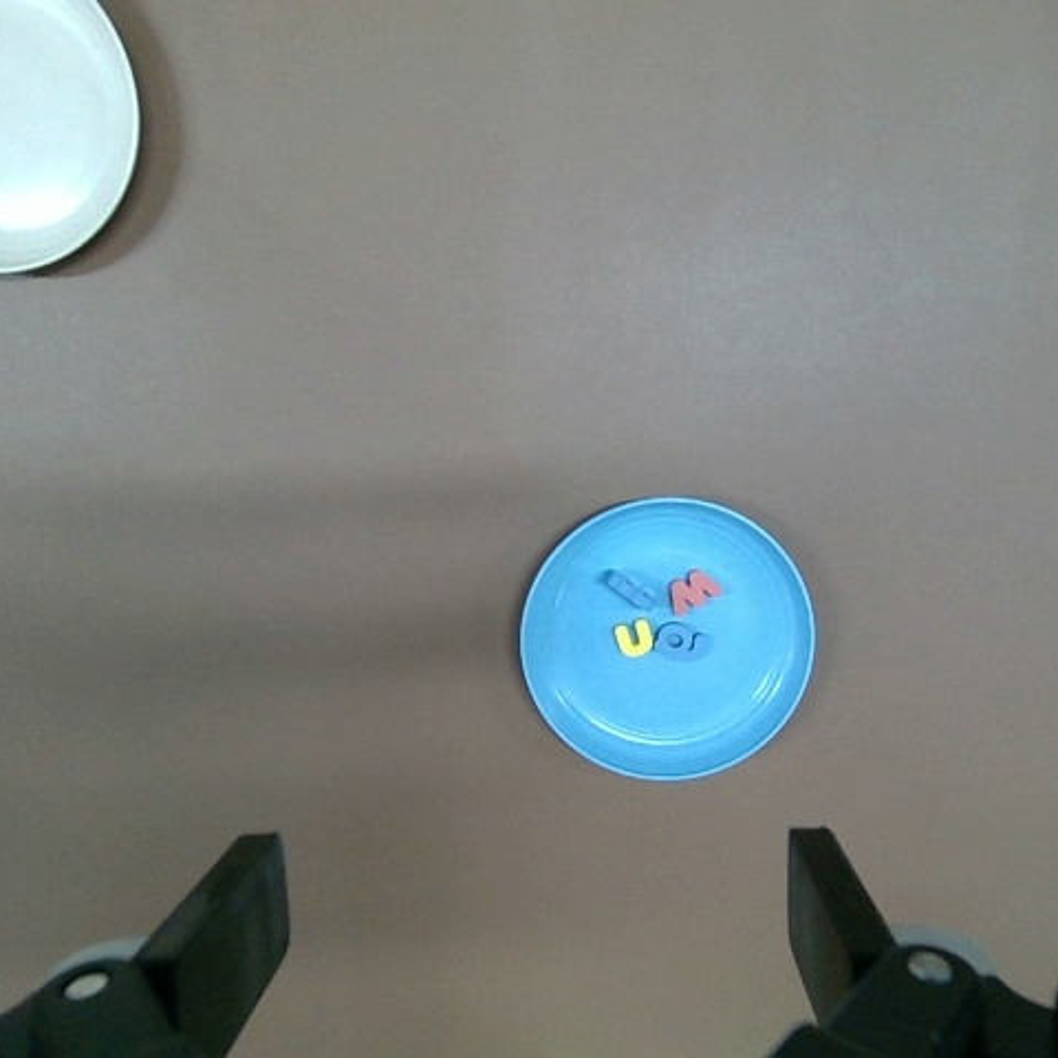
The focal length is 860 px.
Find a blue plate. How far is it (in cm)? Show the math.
Position in the image: (675, 695)
Endpoints: (521, 639), (814, 639)
Apparent size = 814 − 521 = 293 px
True size ≈ 19.8 cm
Distance = focal length × true size / apparent size = 860 × 19.8 / 293 = 58.1 cm
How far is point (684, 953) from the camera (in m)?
0.64
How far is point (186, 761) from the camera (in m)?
0.62
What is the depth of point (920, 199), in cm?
54.4
